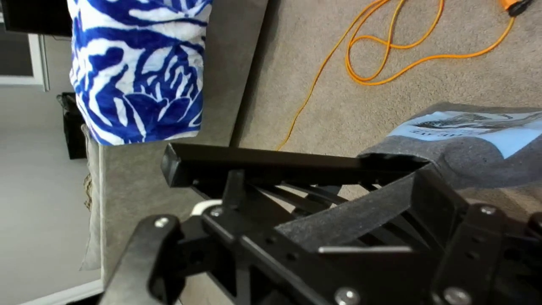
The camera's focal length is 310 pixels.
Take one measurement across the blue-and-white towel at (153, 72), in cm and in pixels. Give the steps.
Real size ≈ 47.0 cm
Edge pixels: (70, 72), (202, 72)
Size in pixels = 202 - 70 = 132 px
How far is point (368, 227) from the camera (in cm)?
21.0
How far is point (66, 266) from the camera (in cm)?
274.0
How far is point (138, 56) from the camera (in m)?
1.031
